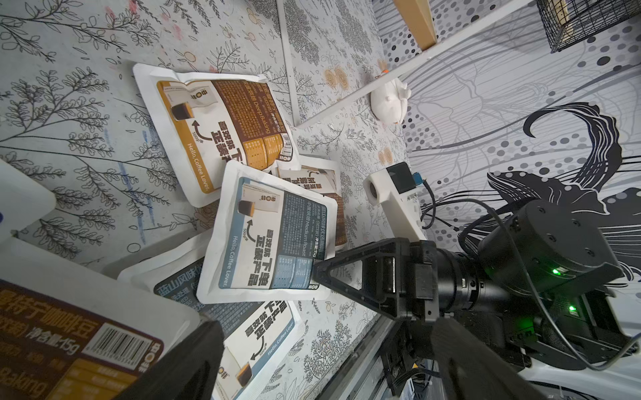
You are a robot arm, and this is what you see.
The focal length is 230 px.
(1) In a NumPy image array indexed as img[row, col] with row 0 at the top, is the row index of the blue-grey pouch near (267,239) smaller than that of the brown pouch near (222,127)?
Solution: no
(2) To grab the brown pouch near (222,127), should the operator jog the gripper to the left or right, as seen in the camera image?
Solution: left
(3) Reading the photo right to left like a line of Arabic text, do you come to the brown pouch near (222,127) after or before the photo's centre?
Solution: after
